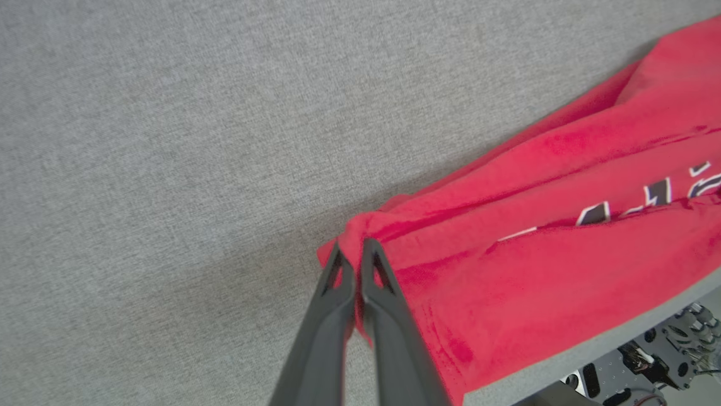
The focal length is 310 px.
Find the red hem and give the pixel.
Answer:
[365, 226]

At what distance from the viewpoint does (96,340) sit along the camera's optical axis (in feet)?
0.461

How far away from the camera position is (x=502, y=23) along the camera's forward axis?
15.9 cm

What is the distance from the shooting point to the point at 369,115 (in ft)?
0.495

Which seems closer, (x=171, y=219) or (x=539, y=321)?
(x=171, y=219)

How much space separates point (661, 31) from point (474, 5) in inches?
4.91

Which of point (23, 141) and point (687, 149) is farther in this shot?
point (687, 149)

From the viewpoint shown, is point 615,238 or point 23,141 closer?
point 23,141

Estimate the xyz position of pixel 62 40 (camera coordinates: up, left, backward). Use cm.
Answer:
(7.4, 13.6, -13.5)

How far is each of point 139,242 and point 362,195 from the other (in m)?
0.104

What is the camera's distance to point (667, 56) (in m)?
0.167

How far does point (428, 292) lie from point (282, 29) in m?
0.142

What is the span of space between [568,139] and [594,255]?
0.064 m

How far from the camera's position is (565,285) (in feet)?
0.529

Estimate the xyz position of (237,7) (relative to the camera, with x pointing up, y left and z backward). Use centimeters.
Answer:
(9.1, 5.8, -14.4)

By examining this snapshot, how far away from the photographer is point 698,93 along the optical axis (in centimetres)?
16.0

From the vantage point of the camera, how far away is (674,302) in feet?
0.677

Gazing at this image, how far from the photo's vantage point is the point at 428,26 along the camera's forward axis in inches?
6.06
